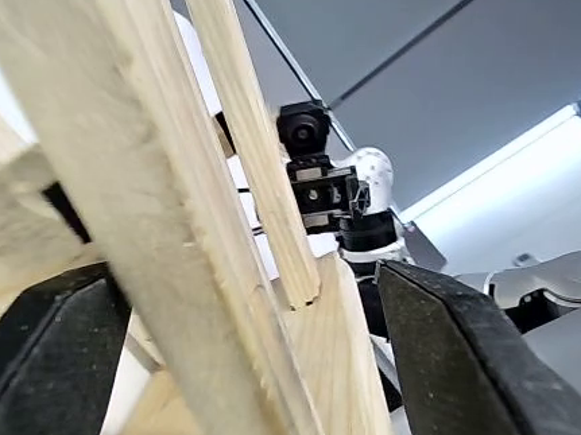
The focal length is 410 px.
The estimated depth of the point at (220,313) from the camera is 7.8 cm.
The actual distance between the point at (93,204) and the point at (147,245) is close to 1.2 cm.
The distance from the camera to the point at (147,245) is 7.4 cm.
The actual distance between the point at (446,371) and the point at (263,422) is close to 4.3 cm.
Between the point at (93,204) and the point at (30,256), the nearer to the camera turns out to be the point at (93,204).
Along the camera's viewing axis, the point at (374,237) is 45.7 cm out.
